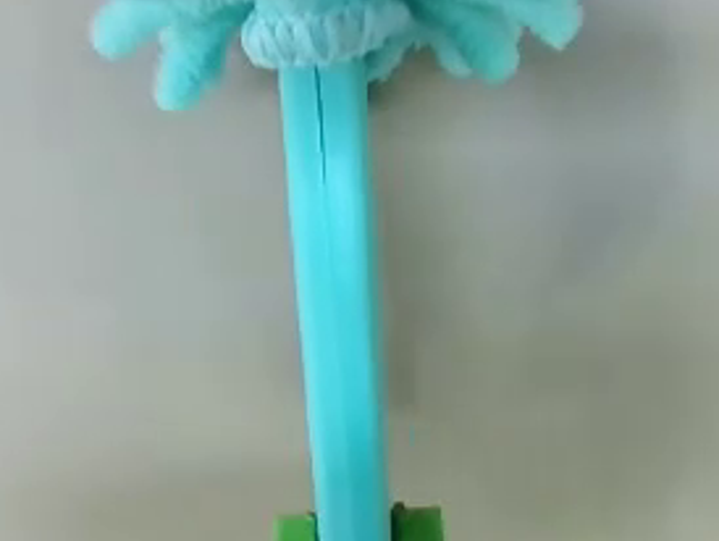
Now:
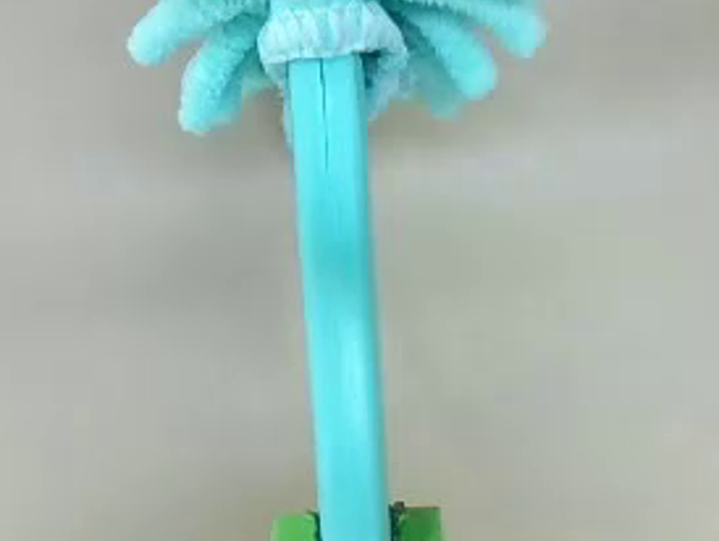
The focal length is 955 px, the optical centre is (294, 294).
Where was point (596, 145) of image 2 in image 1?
out of view
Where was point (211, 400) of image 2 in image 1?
[20, 352]
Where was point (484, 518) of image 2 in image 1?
hidden
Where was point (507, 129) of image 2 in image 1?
out of view
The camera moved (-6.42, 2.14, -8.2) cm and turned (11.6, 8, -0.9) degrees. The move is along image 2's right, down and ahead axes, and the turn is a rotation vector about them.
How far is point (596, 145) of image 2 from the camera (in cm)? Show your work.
Match in image 1: out of view, so can't triangulate
Estimated depth ≈ 25.5 cm
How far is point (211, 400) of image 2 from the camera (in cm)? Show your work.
Match in image 1: (20, 352)
Lens distortion: too large to triangulate
Estimated depth ≈ 26.7 cm
